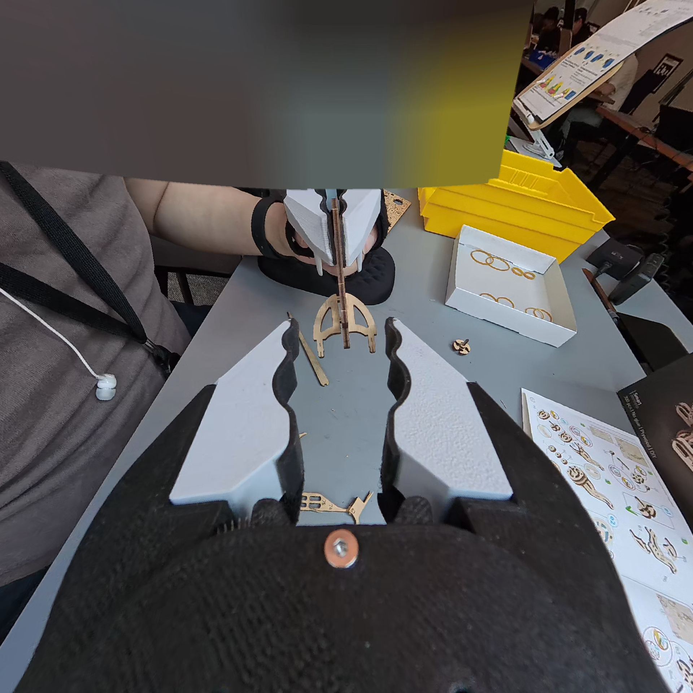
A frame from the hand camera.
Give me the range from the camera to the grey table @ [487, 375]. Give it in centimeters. I'd say 34.7 cm.
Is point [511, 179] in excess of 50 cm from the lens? Yes
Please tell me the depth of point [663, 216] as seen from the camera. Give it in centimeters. Depth: 201.3 cm.
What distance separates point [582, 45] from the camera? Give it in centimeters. I'd estimate 95.0 cm.
